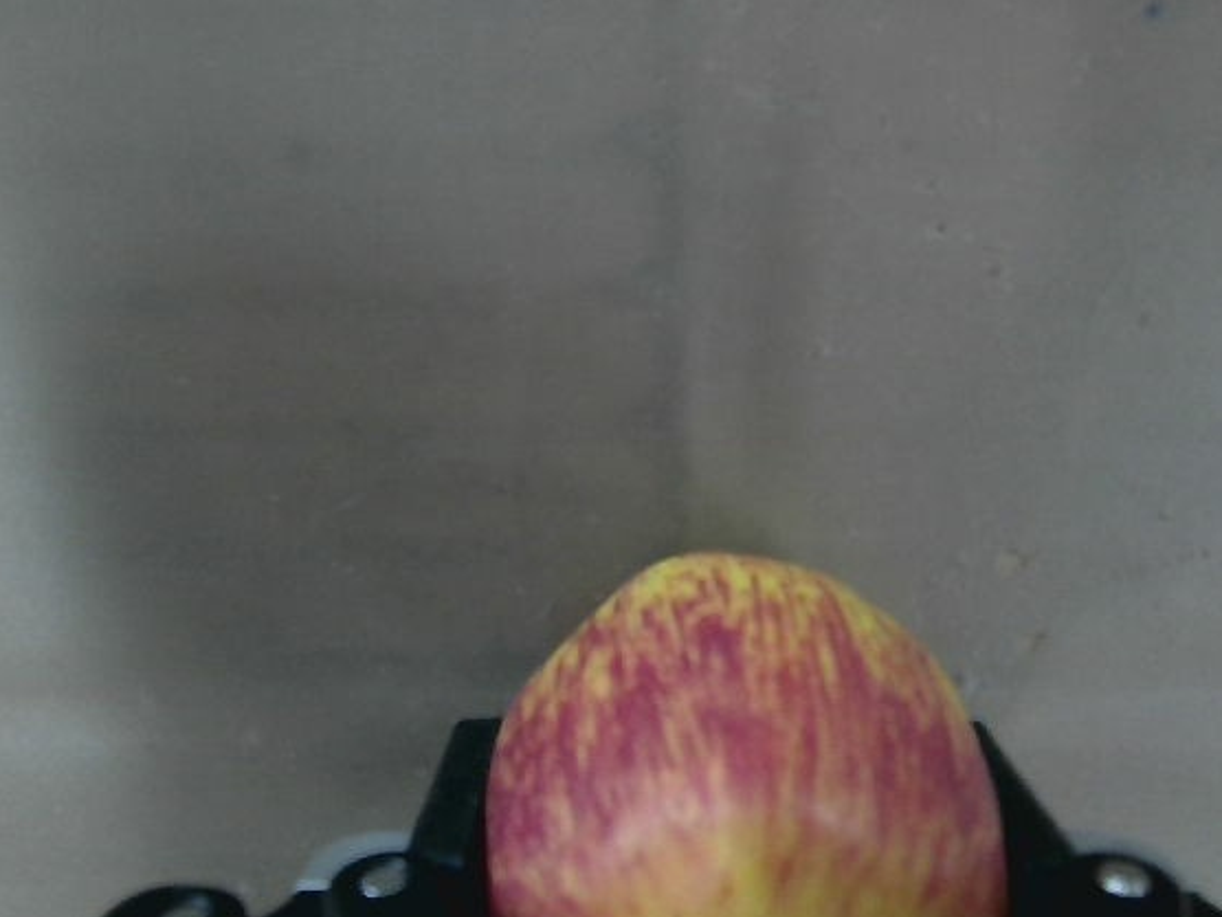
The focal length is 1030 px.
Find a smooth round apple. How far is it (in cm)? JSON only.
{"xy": [741, 779], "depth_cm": 10.3}
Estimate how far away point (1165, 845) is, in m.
0.170
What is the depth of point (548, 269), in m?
0.141
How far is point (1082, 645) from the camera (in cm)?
15.8
